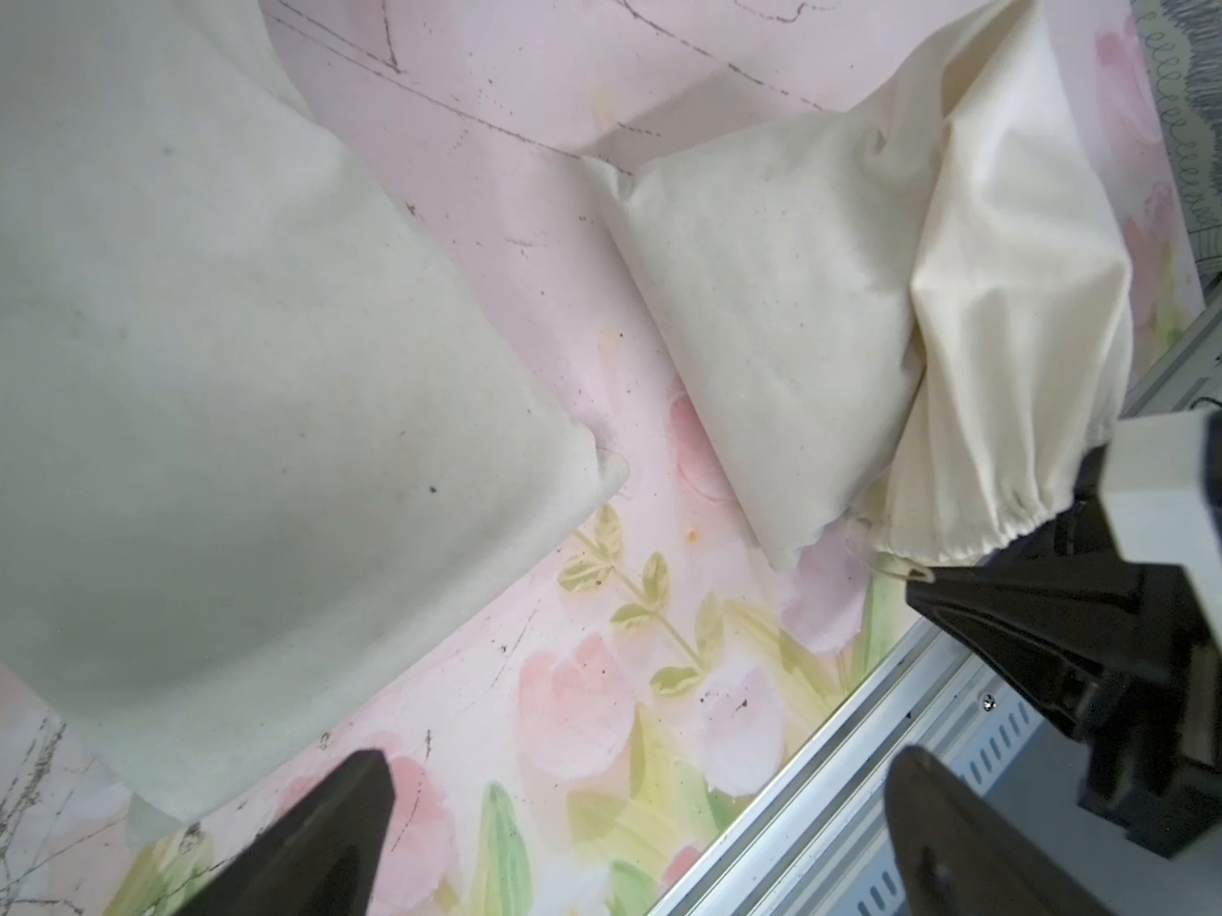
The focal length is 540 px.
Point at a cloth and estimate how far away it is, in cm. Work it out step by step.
Location: (882, 267)
Edge pixels: (821, 113), (992, 549)
Apparent size = √((992 - 821)² + (549 - 113)²) = 468 px
True size ≈ 15.7 cm
Distance = focal length · true size / apparent size = 540 · 15.7 / 468 = 18.1 cm
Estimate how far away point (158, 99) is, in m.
0.100
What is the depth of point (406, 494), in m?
0.141
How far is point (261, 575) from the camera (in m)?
0.126
